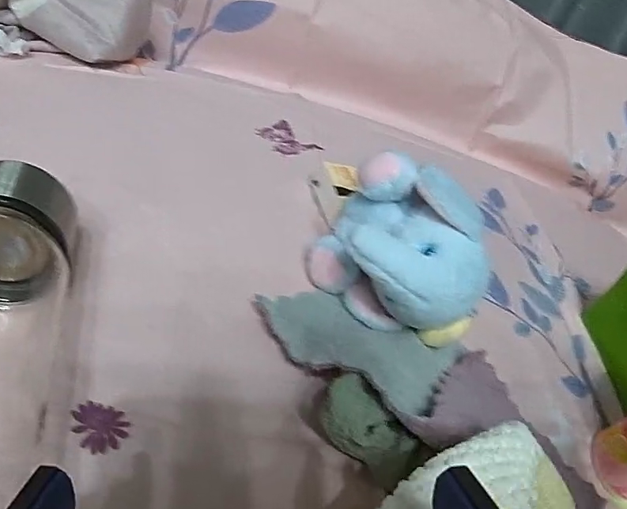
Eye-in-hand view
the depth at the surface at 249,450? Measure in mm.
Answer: The distance from the camera to the surface at 249,450 is 190 millimeters.
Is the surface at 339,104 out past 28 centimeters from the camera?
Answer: Yes
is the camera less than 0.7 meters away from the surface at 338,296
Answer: Yes
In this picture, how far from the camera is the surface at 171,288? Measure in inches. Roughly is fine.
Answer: The distance between the lens and the surface at 171,288 is 9 inches.
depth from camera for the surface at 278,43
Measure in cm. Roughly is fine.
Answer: The z-distance from the camera to the surface at 278,43 is 49 centimeters.
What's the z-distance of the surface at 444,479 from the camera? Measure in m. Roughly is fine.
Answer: From the viewpoint of this photo, the surface at 444,479 is 0.10 meters away.
